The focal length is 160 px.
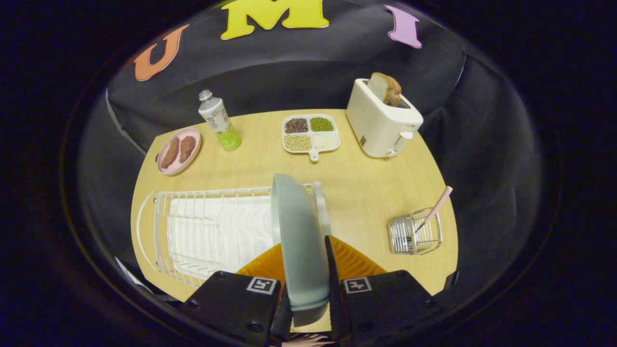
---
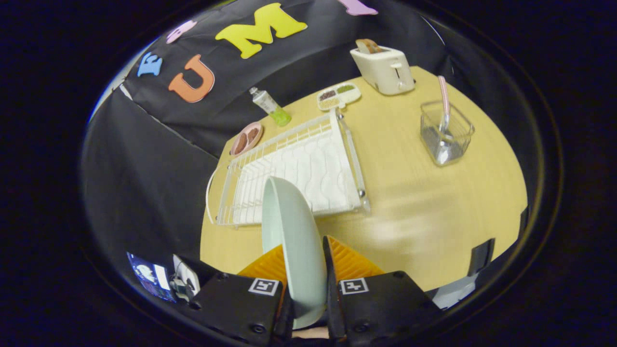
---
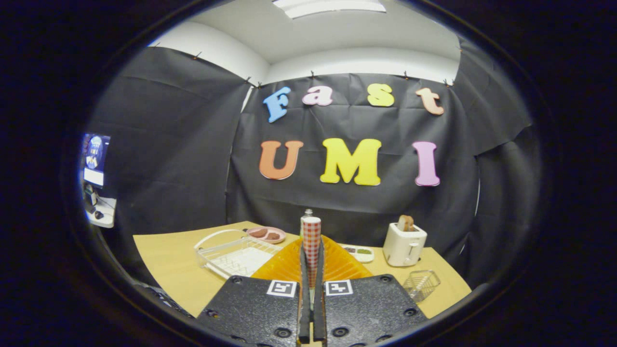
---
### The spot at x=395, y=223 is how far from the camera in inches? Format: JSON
{"answer_in": 24.1}

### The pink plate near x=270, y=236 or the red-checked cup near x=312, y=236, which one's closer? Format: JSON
{"answer": "red-checked cup"}

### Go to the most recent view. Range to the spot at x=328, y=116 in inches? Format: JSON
{"answer_in": 36.9}

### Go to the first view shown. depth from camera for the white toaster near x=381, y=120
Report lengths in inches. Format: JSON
{"answer_in": 11.6}

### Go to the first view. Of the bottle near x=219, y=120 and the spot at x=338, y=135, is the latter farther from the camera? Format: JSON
{"answer": true}

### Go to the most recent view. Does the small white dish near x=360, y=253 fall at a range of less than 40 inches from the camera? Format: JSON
{"answer": true}

